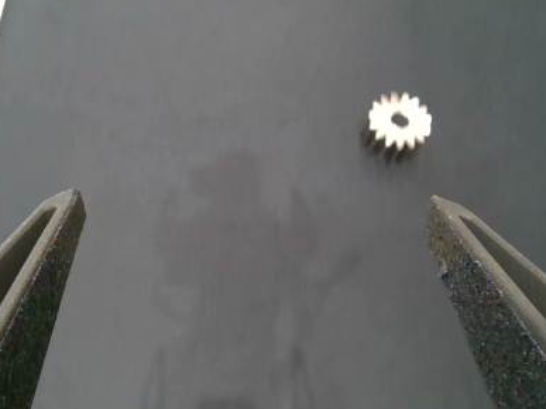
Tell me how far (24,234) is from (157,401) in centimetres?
26.4

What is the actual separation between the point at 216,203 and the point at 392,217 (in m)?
0.146

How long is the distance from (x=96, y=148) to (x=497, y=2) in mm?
419

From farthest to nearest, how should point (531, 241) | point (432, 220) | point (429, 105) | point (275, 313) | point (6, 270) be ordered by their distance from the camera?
point (429, 105) > point (531, 241) > point (275, 313) > point (432, 220) > point (6, 270)

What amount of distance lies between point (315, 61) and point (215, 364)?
0.290m

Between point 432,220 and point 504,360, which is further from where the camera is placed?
point 432,220

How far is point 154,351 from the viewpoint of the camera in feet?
1.096

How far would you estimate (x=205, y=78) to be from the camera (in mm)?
429

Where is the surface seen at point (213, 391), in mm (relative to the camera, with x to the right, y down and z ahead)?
(-44, 137, 328)

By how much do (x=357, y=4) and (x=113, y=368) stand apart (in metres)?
0.409

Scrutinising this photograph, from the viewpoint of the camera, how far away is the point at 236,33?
45.2 cm

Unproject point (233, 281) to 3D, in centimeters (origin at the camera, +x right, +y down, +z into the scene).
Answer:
(-3.2, 6.1, 36.0)

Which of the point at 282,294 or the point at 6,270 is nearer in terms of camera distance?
the point at 6,270

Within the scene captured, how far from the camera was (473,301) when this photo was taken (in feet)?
0.351

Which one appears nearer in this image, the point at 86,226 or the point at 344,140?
the point at 86,226

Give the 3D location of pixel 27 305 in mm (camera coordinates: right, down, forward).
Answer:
(-46, 19, 80)

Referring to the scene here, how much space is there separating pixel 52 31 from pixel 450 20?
0.392 metres

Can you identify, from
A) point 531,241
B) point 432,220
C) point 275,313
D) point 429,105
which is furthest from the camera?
point 429,105

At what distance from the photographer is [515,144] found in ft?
1.411

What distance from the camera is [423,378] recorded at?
1.139ft

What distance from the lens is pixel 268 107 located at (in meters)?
0.422

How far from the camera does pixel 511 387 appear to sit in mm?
92

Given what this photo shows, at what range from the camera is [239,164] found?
398 millimetres
